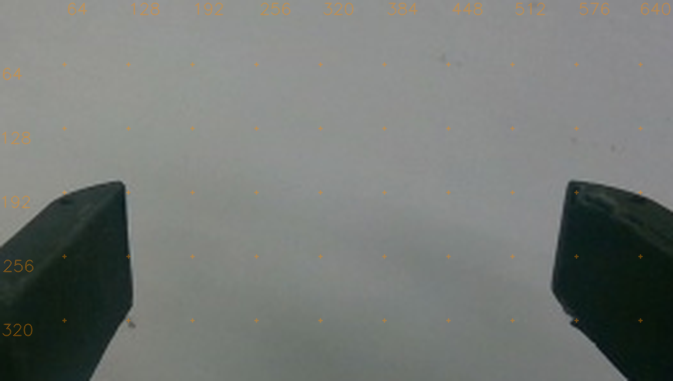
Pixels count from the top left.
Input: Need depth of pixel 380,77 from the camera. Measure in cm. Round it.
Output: approximately 20cm
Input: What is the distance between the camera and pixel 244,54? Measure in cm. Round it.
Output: approximately 20cm
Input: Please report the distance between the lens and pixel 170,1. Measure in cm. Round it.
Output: approximately 21cm
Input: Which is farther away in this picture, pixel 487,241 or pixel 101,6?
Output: pixel 101,6
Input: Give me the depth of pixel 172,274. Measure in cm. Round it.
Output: approximately 15cm
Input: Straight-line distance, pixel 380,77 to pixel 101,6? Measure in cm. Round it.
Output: approximately 11cm
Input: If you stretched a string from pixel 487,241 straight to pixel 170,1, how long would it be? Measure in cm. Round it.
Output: approximately 15cm
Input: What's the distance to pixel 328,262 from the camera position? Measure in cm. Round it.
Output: approximately 15cm
